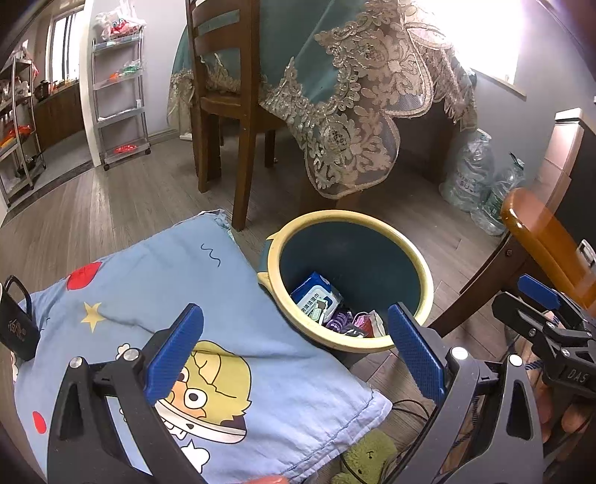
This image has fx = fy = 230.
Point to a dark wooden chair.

(224, 92)

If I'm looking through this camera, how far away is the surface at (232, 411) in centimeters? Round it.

19 cm

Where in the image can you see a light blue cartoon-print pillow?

(139, 295)

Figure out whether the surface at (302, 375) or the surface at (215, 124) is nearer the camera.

The surface at (302, 375)

